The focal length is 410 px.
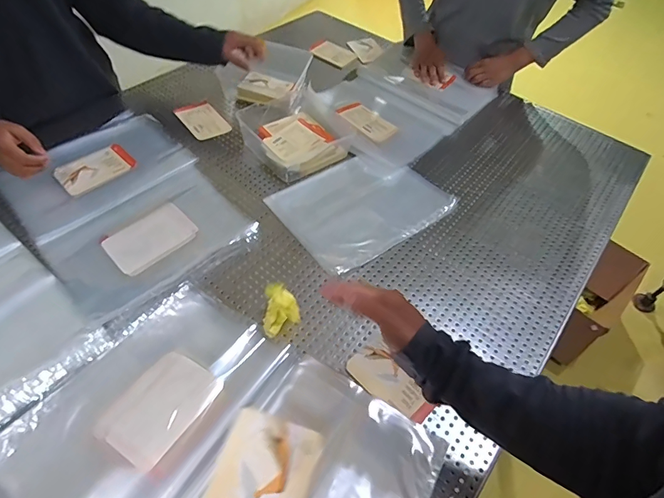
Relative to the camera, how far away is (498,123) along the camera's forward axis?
1.03m

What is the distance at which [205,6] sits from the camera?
90.61 inches

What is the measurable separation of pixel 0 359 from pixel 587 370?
164.2 centimetres

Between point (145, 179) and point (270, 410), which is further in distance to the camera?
point (145, 179)

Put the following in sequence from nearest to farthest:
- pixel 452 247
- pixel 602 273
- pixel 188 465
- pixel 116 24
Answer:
1. pixel 188 465
2. pixel 452 247
3. pixel 116 24
4. pixel 602 273

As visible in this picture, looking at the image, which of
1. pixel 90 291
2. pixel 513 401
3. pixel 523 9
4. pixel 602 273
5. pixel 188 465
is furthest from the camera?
pixel 602 273

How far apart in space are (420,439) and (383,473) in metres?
0.07

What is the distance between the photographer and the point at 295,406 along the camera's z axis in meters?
0.55

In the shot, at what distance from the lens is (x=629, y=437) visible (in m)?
0.34

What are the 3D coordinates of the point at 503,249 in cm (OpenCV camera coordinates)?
(32.6, 0.2, 77.6)

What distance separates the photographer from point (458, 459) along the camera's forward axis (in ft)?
1.76

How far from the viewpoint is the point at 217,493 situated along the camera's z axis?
35.4 centimetres

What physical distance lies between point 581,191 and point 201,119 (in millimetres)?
860

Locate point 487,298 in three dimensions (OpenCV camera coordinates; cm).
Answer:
(26.7, 8.5, 70.0)

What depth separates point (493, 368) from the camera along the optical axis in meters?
0.42

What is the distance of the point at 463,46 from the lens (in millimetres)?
1161

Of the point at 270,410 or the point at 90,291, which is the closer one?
the point at 270,410

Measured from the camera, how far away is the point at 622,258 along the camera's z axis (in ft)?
5.34

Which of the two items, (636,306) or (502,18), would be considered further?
(636,306)

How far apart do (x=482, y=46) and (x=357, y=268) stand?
33.01 inches

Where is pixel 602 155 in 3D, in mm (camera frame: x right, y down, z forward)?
(643, -222, 968)

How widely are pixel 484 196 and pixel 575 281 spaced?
9.74 inches

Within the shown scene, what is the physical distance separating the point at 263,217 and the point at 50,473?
477 mm
